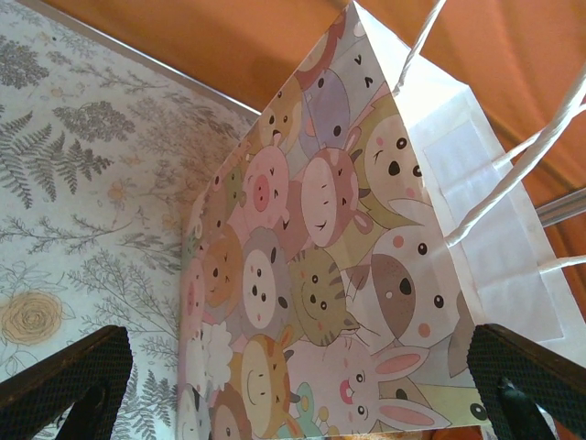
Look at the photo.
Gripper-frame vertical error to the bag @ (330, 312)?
down 4.4 cm
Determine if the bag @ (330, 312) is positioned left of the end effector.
no
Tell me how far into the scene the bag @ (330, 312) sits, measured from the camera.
roughly 17.1 cm
